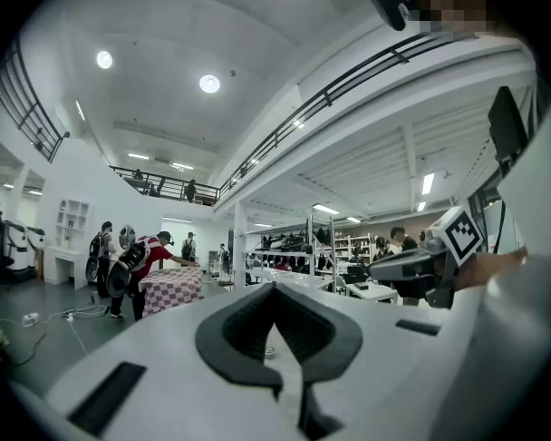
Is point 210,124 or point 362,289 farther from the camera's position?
point 210,124

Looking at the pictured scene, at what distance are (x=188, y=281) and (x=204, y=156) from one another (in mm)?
8180

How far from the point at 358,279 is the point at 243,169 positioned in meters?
4.634

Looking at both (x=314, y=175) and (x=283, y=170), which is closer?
(x=283, y=170)

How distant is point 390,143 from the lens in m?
1.560

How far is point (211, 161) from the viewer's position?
7920 mm

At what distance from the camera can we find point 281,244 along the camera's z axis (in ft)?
7.408

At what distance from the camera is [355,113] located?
120.9 cm

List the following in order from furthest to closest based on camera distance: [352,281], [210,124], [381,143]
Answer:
[210,124]
[352,281]
[381,143]

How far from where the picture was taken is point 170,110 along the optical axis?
3.897 meters

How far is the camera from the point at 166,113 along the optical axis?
157.75 inches

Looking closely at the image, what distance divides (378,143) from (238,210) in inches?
132.66

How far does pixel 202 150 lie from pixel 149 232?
19.400ft

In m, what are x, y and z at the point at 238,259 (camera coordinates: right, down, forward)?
(-0.912, 0.987, 3.288)

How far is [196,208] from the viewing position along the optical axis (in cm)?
553.4

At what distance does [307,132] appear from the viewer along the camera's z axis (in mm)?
1669

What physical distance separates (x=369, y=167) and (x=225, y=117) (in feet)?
18.800

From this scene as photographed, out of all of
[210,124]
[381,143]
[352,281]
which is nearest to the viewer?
[381,143]

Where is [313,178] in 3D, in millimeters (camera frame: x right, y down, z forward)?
(838, -938, 2912)

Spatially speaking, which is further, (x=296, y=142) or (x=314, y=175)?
(x=314, y=175)

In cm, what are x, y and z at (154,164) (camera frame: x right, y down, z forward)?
(-802.4, -365.3, 690.9)

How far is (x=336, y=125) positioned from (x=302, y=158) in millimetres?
646

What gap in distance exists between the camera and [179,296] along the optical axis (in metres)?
1.477
